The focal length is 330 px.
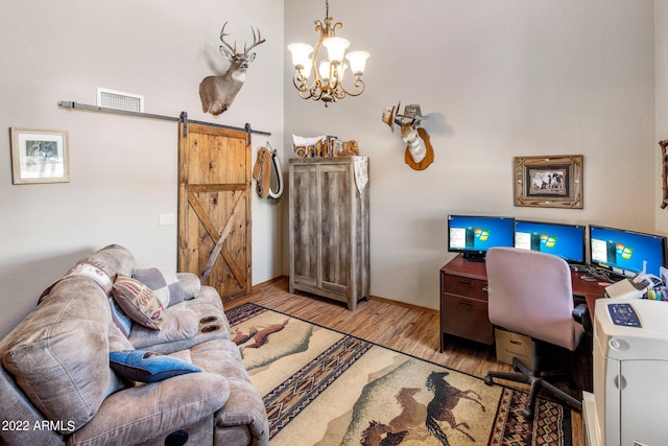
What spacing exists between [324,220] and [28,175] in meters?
2.82

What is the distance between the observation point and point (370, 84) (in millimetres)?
4141

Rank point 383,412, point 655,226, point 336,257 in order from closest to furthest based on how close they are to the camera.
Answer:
point 383,412, point 655,226, point 336,257

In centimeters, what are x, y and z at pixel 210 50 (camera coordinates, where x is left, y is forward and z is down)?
(148, 399, -206)

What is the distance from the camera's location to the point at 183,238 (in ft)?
12.5

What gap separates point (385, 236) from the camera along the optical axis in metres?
4.23

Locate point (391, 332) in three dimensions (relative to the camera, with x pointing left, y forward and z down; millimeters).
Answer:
(-603, 3469, 1140)

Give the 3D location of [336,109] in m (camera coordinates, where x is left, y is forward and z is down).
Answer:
(-0.03, 4.43, -1.51)

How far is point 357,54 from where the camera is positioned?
2.53 meters

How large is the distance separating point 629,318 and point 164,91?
164 inches

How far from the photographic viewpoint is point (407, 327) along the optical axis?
3.58 metres

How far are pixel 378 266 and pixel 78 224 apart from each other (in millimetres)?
3217

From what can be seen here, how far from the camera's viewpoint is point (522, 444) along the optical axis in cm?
199

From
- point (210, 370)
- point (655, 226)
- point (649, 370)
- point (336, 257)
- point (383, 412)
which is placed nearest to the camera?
point (649, 370)

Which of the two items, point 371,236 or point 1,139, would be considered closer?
point 1,139

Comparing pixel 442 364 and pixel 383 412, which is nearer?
pixel 383 412

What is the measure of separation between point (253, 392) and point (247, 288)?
2965 millimetres

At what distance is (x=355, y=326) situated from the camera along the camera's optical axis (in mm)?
3627

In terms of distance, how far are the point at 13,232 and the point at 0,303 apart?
557 millimetres

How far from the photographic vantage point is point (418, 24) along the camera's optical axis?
380 cm

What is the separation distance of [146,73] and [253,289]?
2.90 metres

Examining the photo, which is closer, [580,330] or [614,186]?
[580,330]

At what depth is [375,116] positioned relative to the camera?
4.13 meters
